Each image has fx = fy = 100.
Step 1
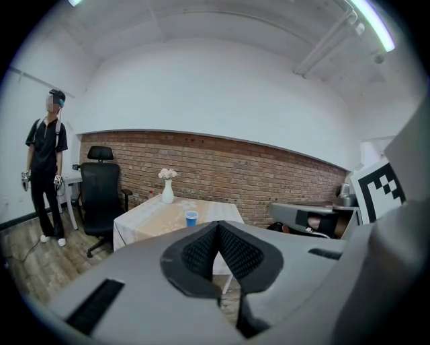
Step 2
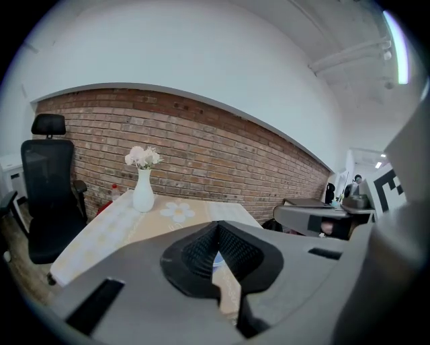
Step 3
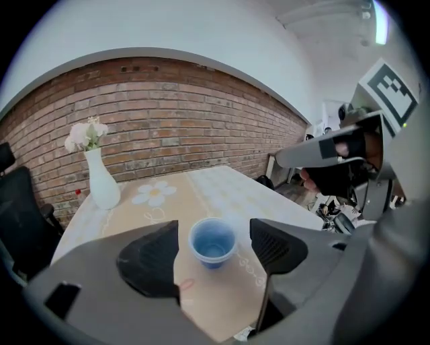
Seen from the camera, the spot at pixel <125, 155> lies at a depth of forty-nine centimetres.
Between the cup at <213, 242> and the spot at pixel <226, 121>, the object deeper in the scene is the spot at pixel <226, 121>.
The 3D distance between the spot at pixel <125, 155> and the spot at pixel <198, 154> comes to forty-nine centimetres.
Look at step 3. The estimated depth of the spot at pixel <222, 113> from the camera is seventy-three centimetres.
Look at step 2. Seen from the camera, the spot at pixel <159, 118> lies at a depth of sixty-three centimetres.
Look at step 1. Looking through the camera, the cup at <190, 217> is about fifty-two centimetres away.
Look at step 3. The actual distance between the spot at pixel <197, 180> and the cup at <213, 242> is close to thirty-two centimetres.
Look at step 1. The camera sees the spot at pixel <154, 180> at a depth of one hundred fourteen centimetres.
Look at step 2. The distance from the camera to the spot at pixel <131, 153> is thirty-five centimetres.
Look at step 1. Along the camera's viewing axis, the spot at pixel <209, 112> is ninety-seven centimetres out.
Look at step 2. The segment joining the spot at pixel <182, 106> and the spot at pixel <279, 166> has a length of one hundred thirteen centimetres.
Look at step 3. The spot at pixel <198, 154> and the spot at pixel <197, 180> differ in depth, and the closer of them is the spot at pixel <197, 180>.
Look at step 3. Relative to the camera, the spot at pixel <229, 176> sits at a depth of fifty-three centimetres.
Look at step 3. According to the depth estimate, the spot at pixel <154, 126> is fifty-three centimetres from the camera.
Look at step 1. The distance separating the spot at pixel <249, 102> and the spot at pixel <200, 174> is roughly ninety-nine centimetres.
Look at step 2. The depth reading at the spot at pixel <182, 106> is sixty-six centimetres.
